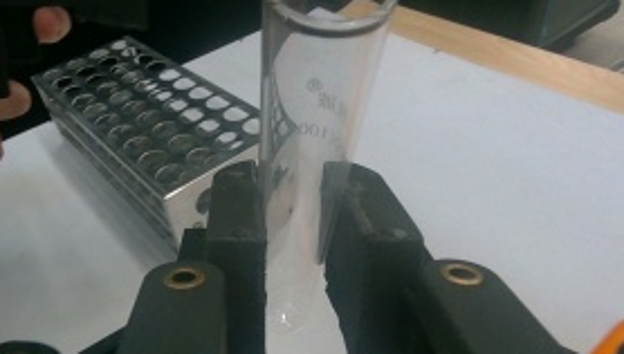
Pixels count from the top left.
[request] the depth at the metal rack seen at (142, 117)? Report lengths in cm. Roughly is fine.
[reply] 36 cm
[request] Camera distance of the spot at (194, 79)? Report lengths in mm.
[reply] 394 mm
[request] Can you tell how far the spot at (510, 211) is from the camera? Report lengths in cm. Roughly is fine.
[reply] 36 cm
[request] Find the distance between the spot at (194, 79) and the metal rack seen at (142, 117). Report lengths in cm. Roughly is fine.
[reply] 6 cm
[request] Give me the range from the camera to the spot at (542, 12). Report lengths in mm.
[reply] 1587 mm
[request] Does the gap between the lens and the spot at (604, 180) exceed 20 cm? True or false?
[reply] true
